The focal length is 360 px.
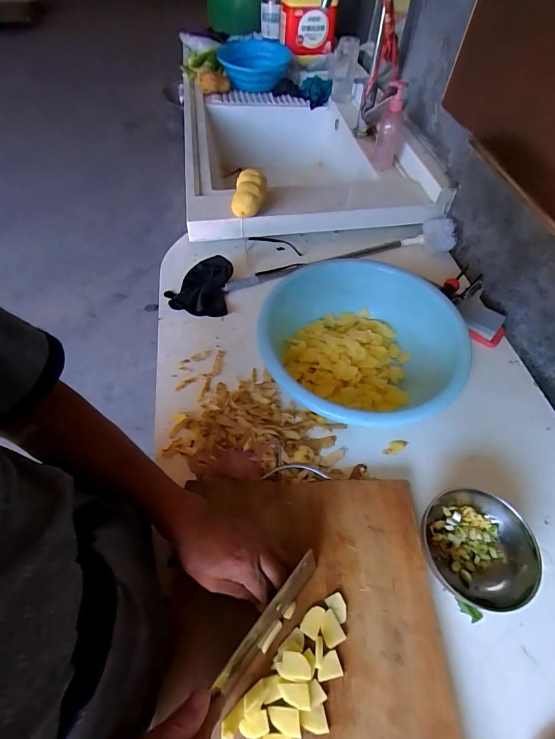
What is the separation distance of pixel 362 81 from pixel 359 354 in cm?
102.5

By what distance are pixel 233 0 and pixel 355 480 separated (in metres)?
1.949

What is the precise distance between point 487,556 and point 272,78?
1533mm

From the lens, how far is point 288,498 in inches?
20.42

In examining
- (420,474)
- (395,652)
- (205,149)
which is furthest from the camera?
(205,149)

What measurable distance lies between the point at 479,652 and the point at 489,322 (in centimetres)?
53.1

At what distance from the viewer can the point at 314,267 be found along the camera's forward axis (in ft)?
2.297

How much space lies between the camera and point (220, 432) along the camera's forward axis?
596mm

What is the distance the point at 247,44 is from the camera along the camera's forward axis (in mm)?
1355

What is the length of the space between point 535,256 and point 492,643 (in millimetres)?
603

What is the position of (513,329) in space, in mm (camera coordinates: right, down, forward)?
(466, -78, 713)

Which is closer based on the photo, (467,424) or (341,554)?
(341,554)

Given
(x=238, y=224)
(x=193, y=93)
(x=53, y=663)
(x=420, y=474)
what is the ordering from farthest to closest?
1. (x=193, y=93)
2. (x=238, y=224)
3. (x=420, y=474)
4. (x=53, y=663)

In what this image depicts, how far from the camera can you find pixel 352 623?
44.2 centimetres

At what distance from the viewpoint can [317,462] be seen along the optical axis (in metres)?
0.574

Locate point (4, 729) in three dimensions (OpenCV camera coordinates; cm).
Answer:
(-15.5, 20.4, 20.5)

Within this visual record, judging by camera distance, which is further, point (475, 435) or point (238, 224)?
point (238, 224)

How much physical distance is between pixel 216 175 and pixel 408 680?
145.5cm

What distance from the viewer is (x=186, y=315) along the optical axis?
2.470 feet

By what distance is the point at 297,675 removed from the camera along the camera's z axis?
0.406 metres

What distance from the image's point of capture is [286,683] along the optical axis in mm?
406

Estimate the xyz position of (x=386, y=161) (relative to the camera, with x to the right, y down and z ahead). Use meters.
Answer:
(0.309, -0.588, 1.020)

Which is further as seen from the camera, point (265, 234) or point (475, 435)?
point (265, 234)
